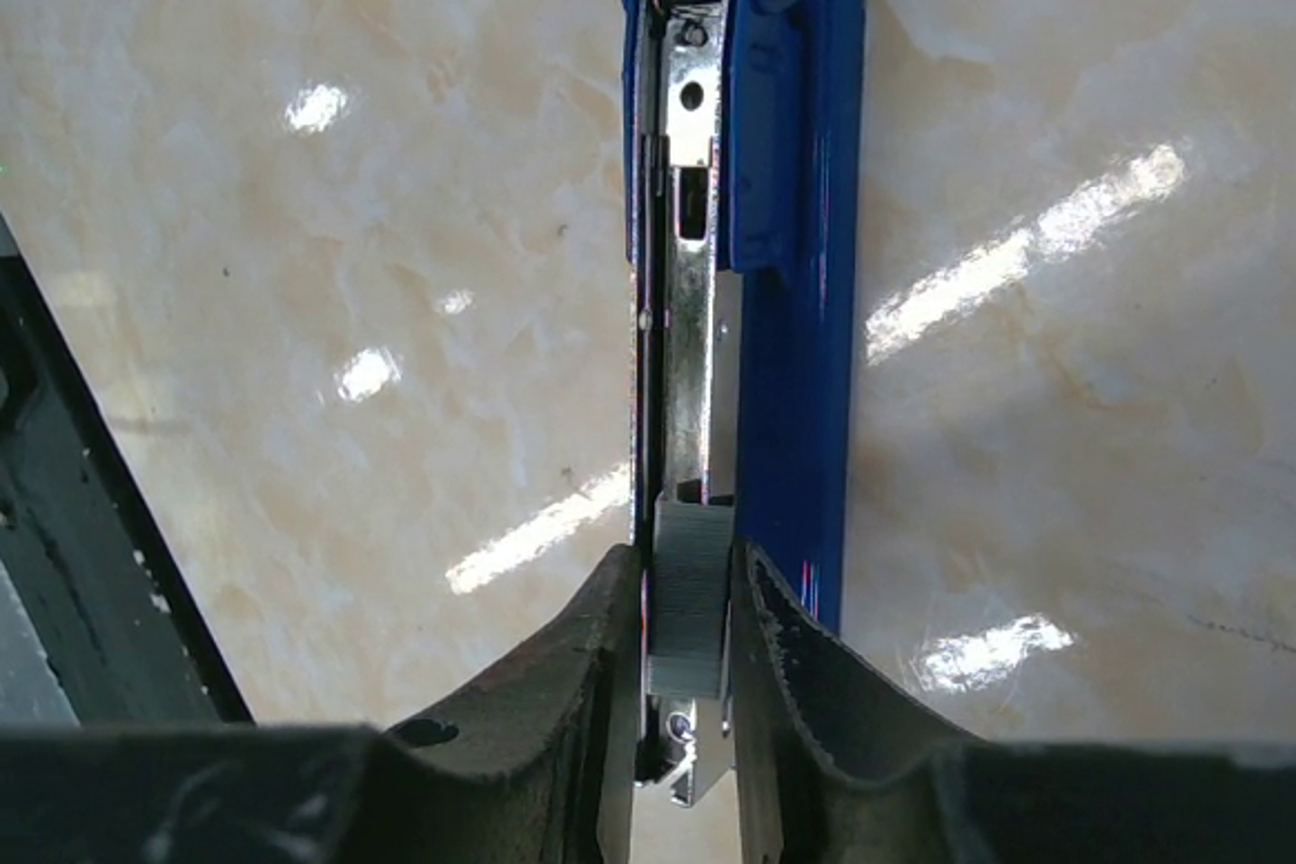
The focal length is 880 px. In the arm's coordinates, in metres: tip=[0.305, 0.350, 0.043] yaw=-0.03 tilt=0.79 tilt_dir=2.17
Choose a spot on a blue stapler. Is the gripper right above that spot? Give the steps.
Blue stapler: at (744, 47)
Going straight down, the gripper lands at: (690, 562)
Offset right in the image ~ 0.010 m
Offset up in the image ~ 0.080 m
Image right, in the arm's axes = (cos(yaw), sin(yaw)) = (cos(-0.03), sin(-0.03)) = (1.000, -0.030)
Image up, in the arm's axes = (-sin(yaw), cos(yaw)) = (0.030, 1.000)
Move = offset right * image right + offset up * image up = 0.010 * (1.000, -0.030) + 0.080 * (0.030, 1.000) = (0.012, 0.080) m
New position = tip + move = (0.305, 0.350) + (0.012, 0.080) = (0.317, 0.430) m
Distance to move = sqrt(0.012**2 + 0.080**2) = 0.081 m
Lined up (within 0.02 m)? 0.081 >= 0.02, so no
